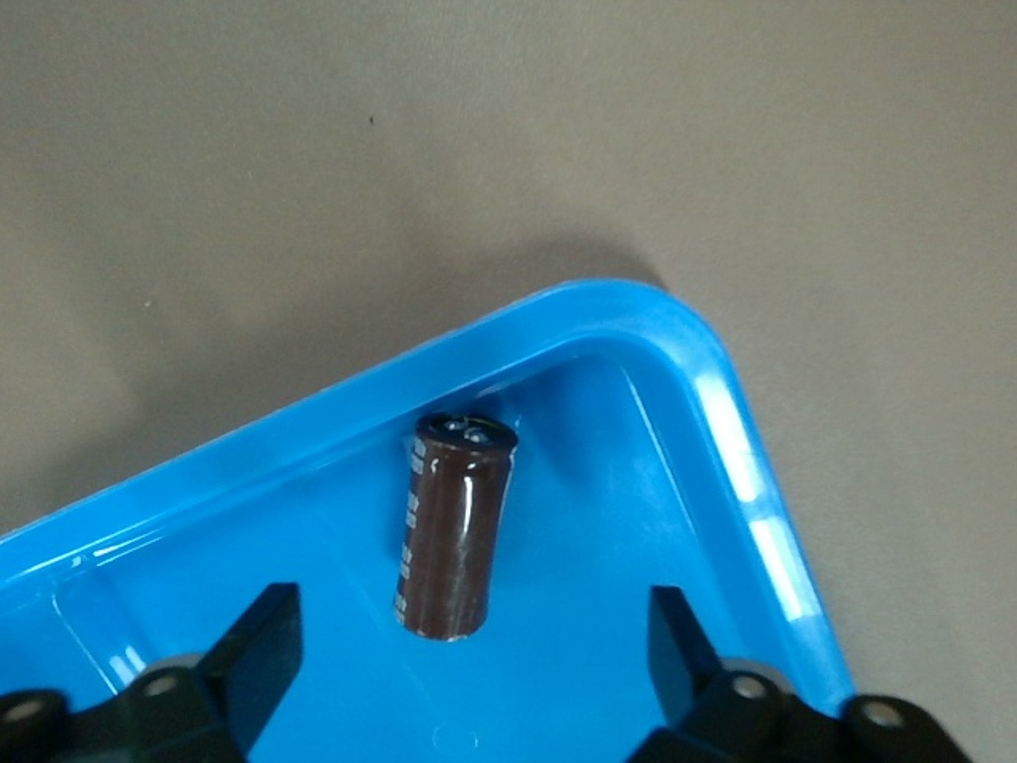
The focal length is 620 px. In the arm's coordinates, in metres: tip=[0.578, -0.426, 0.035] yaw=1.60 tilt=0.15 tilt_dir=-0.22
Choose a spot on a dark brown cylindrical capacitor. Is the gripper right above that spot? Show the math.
Dark brown cylindrical capacitor: pixel (461, 460)
Going straight down, the gripper lands at: (479, 590)
Offset right in the picture ≈ -0.003 m
Offset up in the picture ≈ 0.041 m
Picture right, in the arm's axes = (cos(yaw), sin(yaw)) = (cos(1.60), sin(1.60)) = (-0.029, 1.000)
Picture up, in the arm's axes = (-sin(yaw), cos(yaw)) = (-1.000, -0.029)
Move = offset right · picture right + offset up · picture up = -0.003 · (-0.029, 1.000) + 0.041 · (-1.000, -0.029) = (-0.041, -0.004) m
Goal = tip + move = (0.578, -0.426) + (-0.041, -0.004) = (0.537, -0.430) m
Length of the move = √((-0.041)² + (-0.004)²) = 0.041 m
Lined up (within 0.02 m)? 0.041 ≥ 0.02, so no
